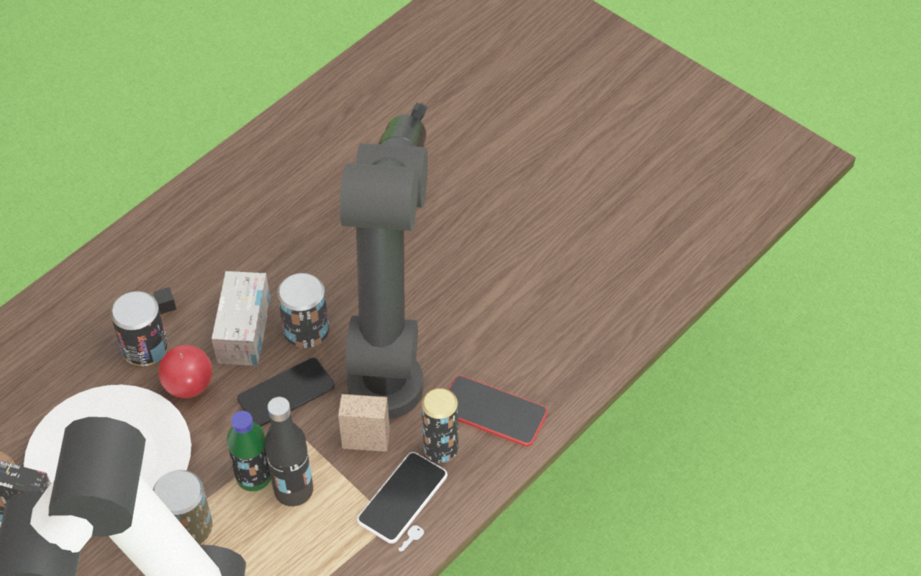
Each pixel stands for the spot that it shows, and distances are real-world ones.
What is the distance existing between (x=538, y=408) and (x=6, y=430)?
0.83 metres

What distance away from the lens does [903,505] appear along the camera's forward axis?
336.8 cm

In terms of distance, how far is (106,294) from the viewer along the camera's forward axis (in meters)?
2.64

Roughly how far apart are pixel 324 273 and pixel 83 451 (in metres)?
0.82

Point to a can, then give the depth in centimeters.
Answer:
(303, 310), 248.7 centimeters

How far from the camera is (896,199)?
3.88 meters

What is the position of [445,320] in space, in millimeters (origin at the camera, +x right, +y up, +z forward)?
(-25, -53, 2603)

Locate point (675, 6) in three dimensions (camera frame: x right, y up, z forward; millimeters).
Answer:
(578, 758, 4291)

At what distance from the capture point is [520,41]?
2.99 m

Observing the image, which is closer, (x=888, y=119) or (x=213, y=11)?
(x=888, y=119)

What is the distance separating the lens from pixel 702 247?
2.69 m

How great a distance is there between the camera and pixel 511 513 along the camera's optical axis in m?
3.36

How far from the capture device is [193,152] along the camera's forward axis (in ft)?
13.08

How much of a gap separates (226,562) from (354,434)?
0.33 m

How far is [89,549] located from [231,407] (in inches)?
12.24

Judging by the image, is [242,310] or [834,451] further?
[834,451]

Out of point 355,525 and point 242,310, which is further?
point 242,310

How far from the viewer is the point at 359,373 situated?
7.931 feet
